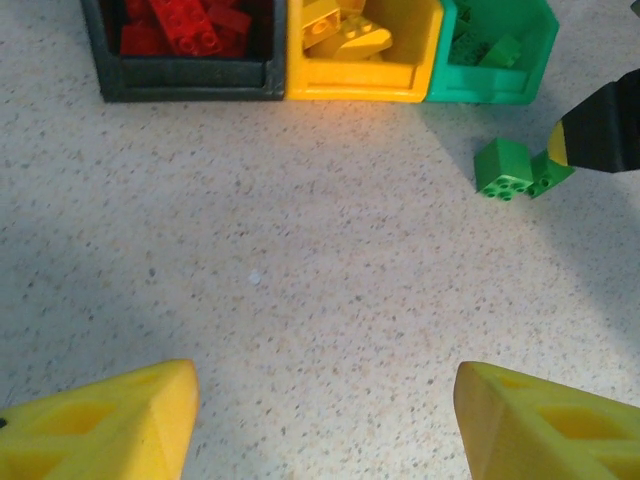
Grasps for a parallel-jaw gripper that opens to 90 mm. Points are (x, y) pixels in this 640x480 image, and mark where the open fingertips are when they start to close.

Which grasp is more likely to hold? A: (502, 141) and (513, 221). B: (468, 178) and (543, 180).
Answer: A

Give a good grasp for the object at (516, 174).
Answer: [[470, 149], [518, 203]]

